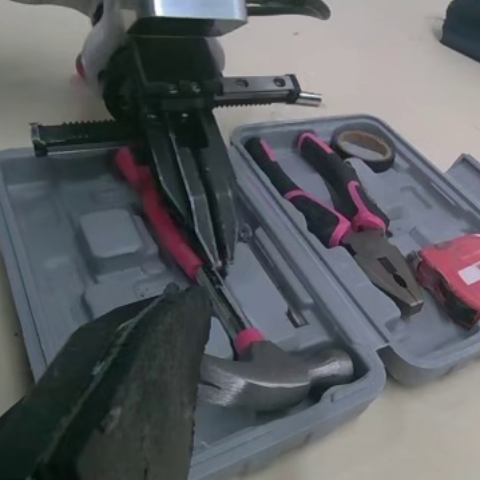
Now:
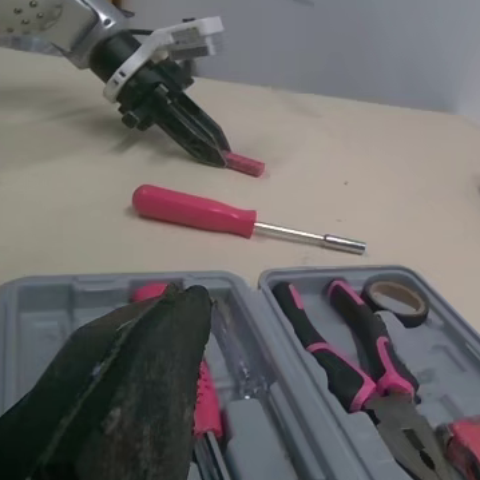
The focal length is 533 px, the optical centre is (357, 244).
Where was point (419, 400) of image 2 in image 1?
[390, 234]
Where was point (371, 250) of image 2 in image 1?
[325, 101]
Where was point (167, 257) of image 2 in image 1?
hidden
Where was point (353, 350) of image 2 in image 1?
[327, 195]
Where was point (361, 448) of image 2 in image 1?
[343, 277]
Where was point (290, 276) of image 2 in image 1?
[260, 131]
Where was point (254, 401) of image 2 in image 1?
[242, 244]
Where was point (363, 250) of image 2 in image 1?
[319, 101]
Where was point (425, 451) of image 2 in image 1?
[398, 273]
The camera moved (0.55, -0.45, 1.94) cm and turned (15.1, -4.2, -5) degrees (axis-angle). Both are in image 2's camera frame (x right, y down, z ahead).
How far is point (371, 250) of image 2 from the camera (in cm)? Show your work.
In image 1: (325, 101)
Lens distortion: small
Without the rotation = (325, 101) rotated by (-15.1, 4.2, 5) degrees = (371, 244)
Shift in y = 244 - 250 = -6 px, too small to triangulate
Depth by eye ≈ 43.1 cm
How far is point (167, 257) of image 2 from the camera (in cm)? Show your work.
In image 1: hidden, so can't triangulate
Depth by eye ≈ 34.2 cm
